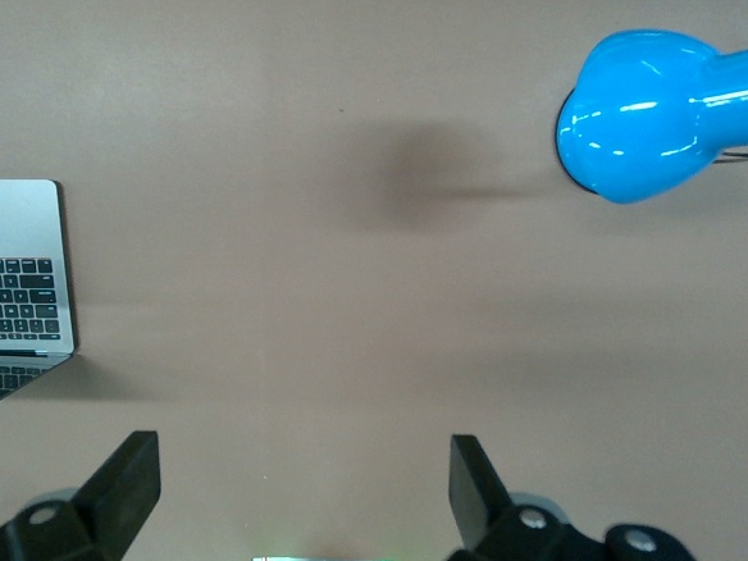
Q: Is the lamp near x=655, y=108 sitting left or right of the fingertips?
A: right
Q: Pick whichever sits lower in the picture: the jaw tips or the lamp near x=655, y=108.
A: the jaw tips
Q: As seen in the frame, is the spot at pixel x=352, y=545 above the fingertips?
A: no
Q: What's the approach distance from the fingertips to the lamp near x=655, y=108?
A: about 156 mm
